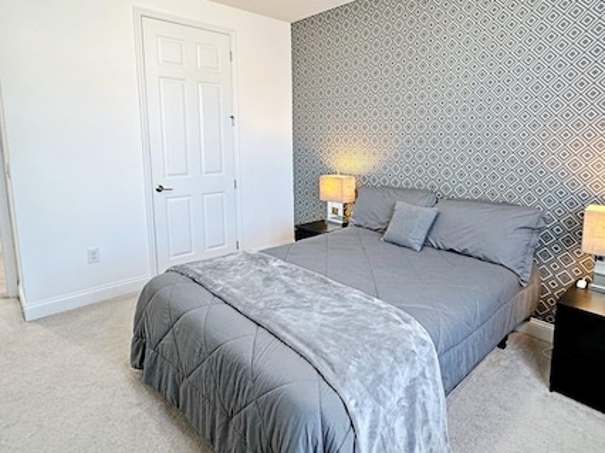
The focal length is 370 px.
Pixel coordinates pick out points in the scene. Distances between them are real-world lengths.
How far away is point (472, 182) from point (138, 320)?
7.63 feet

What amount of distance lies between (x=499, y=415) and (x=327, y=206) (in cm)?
247

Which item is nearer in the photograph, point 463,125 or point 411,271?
point 411,271

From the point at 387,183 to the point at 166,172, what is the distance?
2.00 m

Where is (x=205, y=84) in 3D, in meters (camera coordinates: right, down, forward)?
(-0.90, -1.38, 3.61)

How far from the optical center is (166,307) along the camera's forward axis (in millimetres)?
1998

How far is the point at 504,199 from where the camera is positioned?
2.46 metres

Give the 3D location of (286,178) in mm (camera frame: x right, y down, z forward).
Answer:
(-155, -588, 4402)

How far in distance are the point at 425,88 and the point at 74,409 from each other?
2.97 m

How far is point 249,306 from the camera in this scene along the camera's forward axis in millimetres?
1764

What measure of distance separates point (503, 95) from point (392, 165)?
1.11 meters

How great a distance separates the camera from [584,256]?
2.15 meters

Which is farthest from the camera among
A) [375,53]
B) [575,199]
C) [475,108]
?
[375,53]

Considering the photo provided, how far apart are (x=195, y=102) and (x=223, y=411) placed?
2.83m

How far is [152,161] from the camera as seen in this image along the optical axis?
348cm

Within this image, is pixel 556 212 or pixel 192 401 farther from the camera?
pixel 556 212

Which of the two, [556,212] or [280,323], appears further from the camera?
[556,212]

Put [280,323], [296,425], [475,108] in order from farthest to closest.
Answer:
[475,108] > [280,323] > [296,425]

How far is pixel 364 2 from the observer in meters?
3.13

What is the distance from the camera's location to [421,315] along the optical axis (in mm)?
1642

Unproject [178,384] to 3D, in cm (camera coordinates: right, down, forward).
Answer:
(-54, 70, 192)

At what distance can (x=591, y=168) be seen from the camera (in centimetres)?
200

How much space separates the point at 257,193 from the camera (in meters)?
4.21
